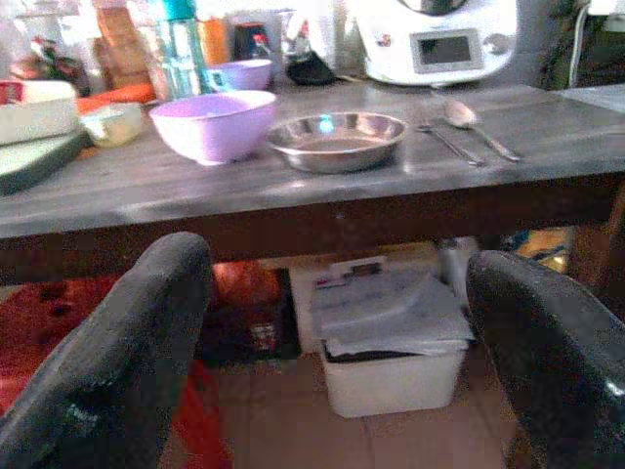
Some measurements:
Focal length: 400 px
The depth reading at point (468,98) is 662 mm.
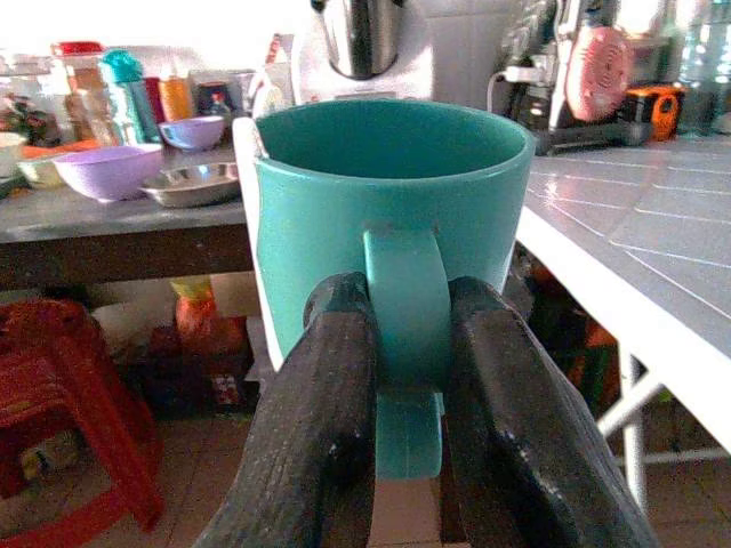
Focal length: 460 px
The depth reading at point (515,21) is 1000 mm.
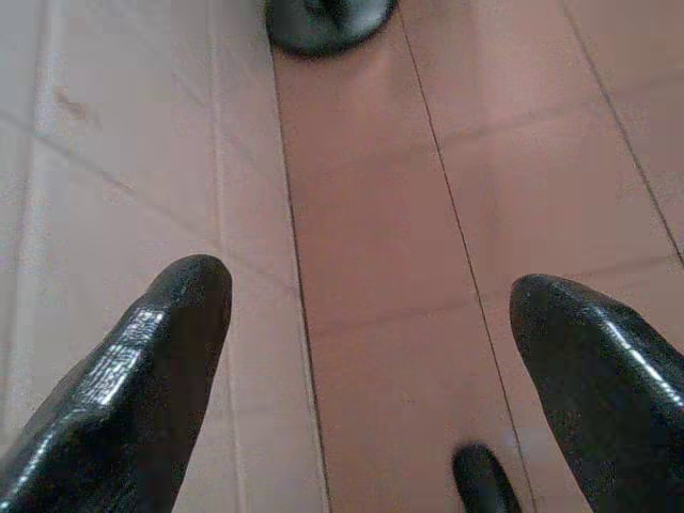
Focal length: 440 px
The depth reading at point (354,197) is 819 mm.
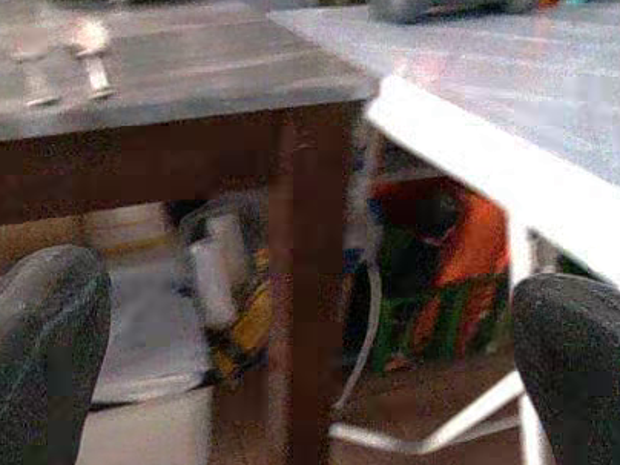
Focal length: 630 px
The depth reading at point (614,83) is 510 mm.
